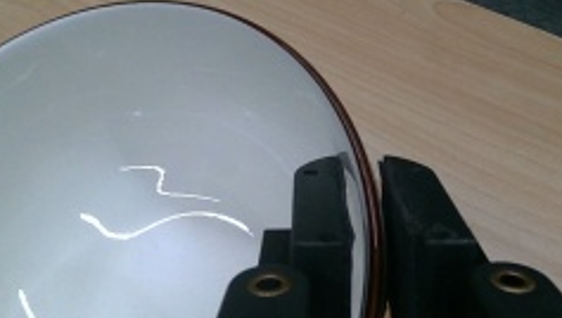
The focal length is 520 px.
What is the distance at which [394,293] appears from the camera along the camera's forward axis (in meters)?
0.085

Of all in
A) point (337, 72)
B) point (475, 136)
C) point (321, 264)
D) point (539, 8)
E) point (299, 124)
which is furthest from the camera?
point (539, 8)

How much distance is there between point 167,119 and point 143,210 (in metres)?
0.035

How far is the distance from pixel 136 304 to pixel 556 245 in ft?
0.646

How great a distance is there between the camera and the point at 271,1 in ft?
1.066

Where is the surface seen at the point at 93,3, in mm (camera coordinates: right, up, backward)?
(-116, 97, -331)

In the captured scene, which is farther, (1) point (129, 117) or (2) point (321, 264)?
(1) point (129, 117)

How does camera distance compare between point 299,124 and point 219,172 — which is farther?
point 219,172

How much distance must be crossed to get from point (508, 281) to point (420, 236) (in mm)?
13

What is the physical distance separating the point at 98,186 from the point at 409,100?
176mm

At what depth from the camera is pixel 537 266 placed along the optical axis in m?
0.241

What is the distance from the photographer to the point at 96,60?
16.6 cm

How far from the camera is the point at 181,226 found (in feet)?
0.604

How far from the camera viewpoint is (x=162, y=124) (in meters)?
0.175

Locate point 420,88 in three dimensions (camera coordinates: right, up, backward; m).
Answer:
(0.080, 0.040, -0.290)

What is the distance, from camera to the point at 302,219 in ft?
0.267

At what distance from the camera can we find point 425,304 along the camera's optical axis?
2.93 inches

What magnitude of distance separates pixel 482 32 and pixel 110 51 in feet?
0.749

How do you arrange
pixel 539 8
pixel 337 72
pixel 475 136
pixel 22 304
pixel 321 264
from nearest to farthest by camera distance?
pixel 321 264 → pixel 22 304 → pixel 475 136 → pixel 337 72 → pixel 539 8

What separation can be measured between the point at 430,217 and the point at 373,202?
0.048ft

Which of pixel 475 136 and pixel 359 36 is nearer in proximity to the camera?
pixel 475 136

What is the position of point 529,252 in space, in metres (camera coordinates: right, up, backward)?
(0.123, -0.046, -0.244)

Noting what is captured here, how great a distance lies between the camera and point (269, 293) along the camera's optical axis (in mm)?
69
